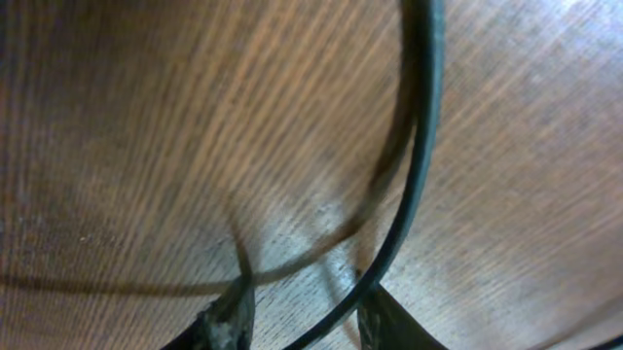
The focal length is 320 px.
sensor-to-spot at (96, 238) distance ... 84 millimeters
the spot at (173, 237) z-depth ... 84 millimeters
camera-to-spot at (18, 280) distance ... 93 millimeters
